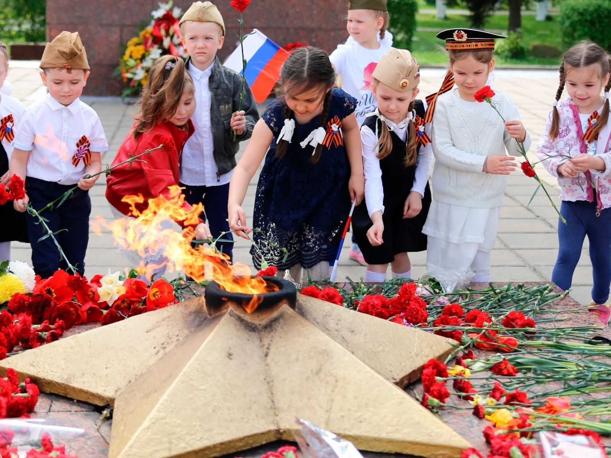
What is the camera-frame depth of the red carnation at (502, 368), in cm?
278.1
